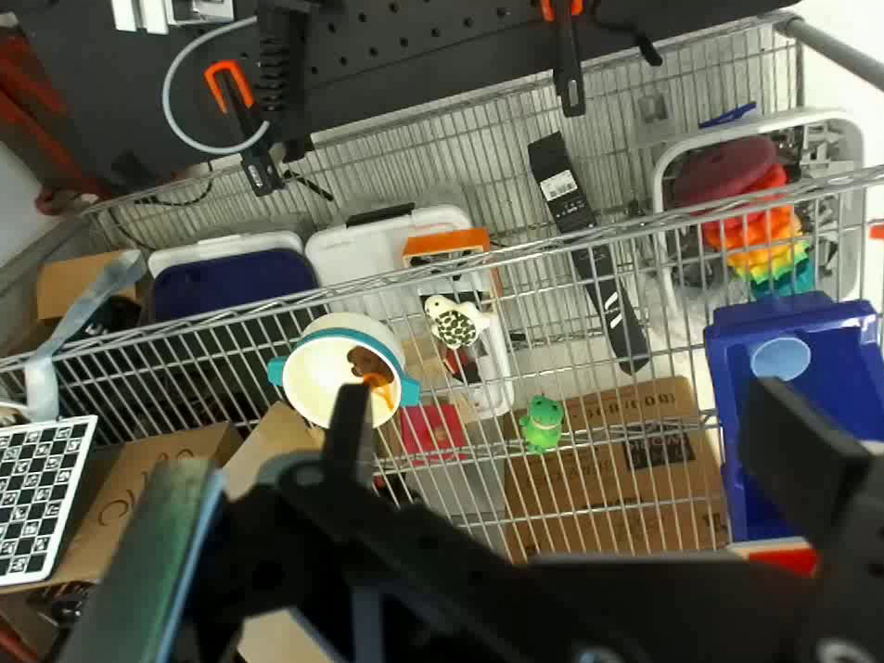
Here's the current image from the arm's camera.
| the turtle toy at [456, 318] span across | 2.5 in |
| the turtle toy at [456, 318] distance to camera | 26.8 in |
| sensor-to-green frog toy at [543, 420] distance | 29.0 in |
